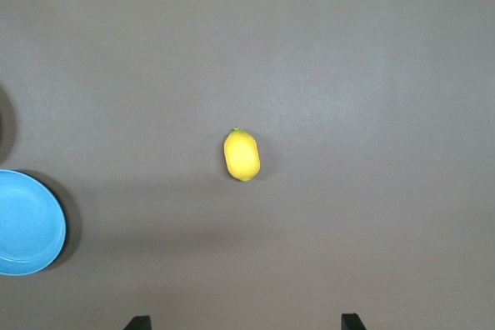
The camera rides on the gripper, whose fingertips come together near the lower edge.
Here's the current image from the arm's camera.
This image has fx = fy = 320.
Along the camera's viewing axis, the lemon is 53 centimeters out.
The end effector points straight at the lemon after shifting 3 centimeters left and 9 centimeters up.
